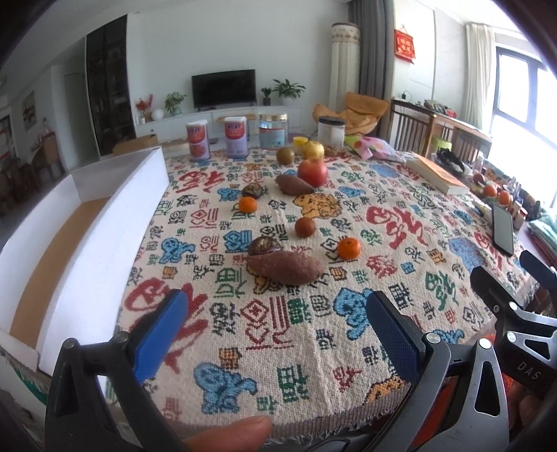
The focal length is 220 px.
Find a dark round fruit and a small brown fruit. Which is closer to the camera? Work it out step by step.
Dark round fruit: pixel (265, 246), depth ≈ 28.0 cm
Small brown fruit: pixel (305, 227), depth ≈ 31.5 cm
Depths: 28.0 < 31.5
Answer: dark round fruit
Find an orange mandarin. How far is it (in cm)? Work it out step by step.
Location: (349, 248)
Edge pixels: (348, 236), (348, 260)
Size in pixels = 260 − 236 = 24 px
Real size ≈ 3.3 cm
Distance from the camera = focal length × real size ÷ size in pixels = 220 × 3.3 ÷ 24 = 30.2 cm
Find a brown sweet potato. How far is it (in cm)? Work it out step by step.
Location: (284, 267)
Edge pixels: (246, 265), (323, 270)
Size in pixels = √((323 − 246)² + (270 − 265)²) = 77 px
Real size ≈ 9.3 cm
Distance from the camera = focal length × real size ÷ size in pixels = 220 × 9.3 ÷ 77 = 26.6 cm
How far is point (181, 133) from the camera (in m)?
2.54
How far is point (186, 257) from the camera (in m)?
0.29
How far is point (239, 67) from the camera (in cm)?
224.8
